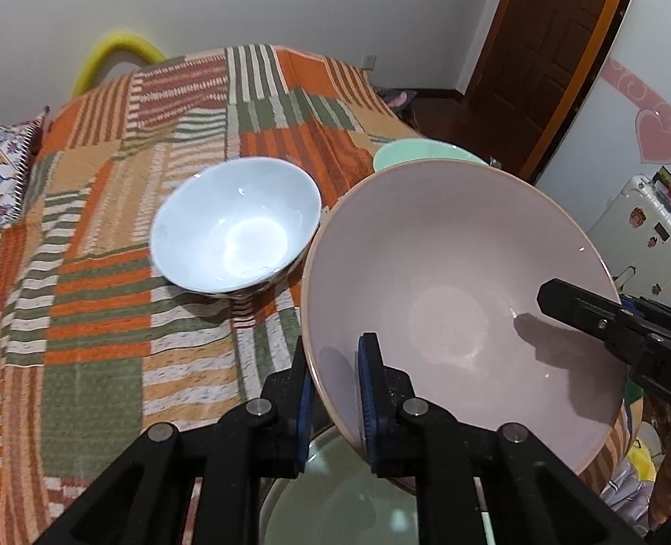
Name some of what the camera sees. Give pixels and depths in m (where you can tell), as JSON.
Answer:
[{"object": "pale green plate", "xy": [340, 528], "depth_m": 0.154}, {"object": "wooden door", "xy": [563, 25], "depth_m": 1.085}, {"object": "white bowl", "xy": [236, 223], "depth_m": 0.298}, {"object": "white suitcase", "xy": [658, 231]}, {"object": "striped orange patchwork bedspread", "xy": [128, 247], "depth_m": 0.277}]

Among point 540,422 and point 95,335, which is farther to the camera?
point 95,335

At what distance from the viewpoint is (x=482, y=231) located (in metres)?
0.168

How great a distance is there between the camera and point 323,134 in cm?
39.4

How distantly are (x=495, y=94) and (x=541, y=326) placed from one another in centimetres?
221.6

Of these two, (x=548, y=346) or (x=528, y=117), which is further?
(x=528, y=117)

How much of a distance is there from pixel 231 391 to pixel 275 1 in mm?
1512

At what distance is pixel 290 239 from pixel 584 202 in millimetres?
1325

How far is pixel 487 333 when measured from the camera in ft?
0.538

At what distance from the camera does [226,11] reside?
97.6 cm

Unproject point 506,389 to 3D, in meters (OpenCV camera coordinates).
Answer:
(0.090, 0.062, 0.147)

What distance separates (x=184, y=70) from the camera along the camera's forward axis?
50.8cm

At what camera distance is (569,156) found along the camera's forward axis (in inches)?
40.47

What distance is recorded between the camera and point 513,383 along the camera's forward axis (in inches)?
5.84

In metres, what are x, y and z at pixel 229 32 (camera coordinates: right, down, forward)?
(-0.460, -1.024, 1.065)

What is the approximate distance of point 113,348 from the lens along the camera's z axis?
22.0 centimetres

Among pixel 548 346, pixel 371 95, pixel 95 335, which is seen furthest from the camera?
pixel 371 95

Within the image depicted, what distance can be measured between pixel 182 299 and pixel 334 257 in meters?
0.177
